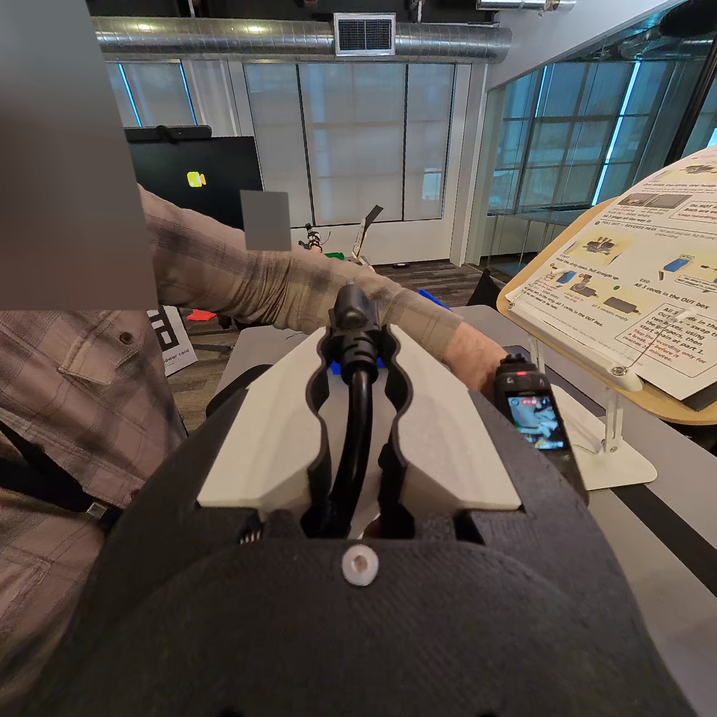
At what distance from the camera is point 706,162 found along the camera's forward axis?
405 millimetres

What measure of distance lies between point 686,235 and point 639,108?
276.21 inches

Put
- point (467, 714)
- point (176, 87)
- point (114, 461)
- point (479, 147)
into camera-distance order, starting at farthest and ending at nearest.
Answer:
point (479, 147) > point (176, 87) > point (114, 461) > point (467, 714)

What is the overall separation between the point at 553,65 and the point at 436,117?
172.9 centimetres

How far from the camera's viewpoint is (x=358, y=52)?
3418 millimetres

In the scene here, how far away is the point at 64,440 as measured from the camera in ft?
0.858

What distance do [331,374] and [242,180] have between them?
360.0 cm

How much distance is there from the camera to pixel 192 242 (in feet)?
1.041

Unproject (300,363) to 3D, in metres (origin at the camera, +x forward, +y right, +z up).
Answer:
(0.105, -0.020, -0.002)

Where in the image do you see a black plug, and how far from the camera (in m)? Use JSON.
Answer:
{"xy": [352, 322], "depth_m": 0.128}

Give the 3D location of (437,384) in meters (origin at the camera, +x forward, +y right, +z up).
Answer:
(0.097, 0.025, -0.008)

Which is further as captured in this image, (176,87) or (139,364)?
(176,87)

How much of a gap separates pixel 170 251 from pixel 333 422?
1.104 feet

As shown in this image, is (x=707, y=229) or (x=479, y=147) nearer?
(x=707, y=229)

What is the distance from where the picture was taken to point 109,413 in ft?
0.980

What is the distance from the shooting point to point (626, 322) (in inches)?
13.57

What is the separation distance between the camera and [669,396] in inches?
11.16

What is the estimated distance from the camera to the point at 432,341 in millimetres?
320
